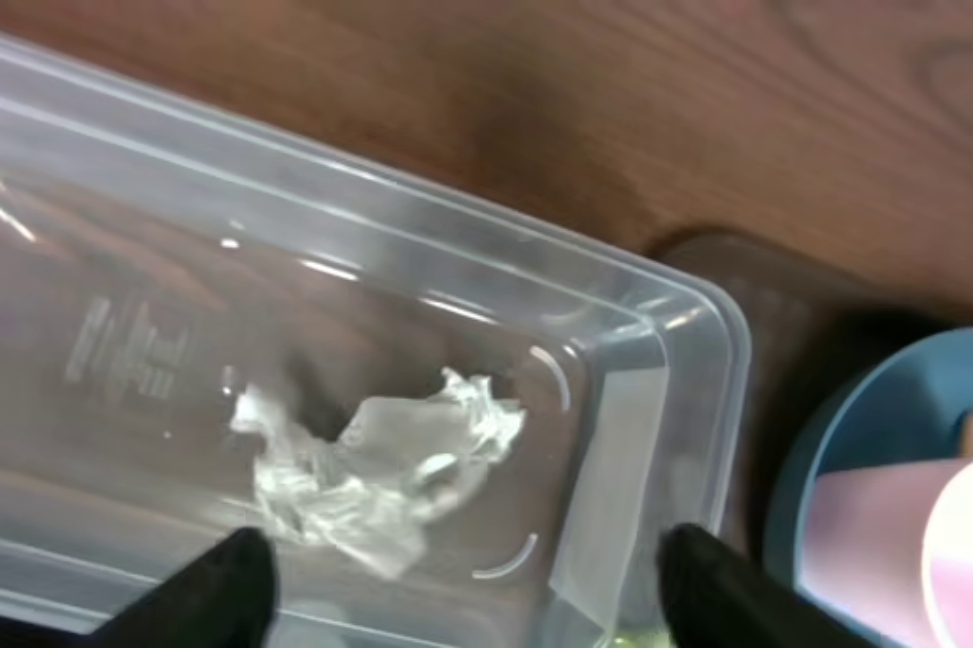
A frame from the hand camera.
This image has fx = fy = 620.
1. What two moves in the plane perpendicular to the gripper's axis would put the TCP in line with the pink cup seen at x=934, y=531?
right: 6.0 in, then down: 2.8 in
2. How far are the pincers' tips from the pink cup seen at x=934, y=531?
7.3 in
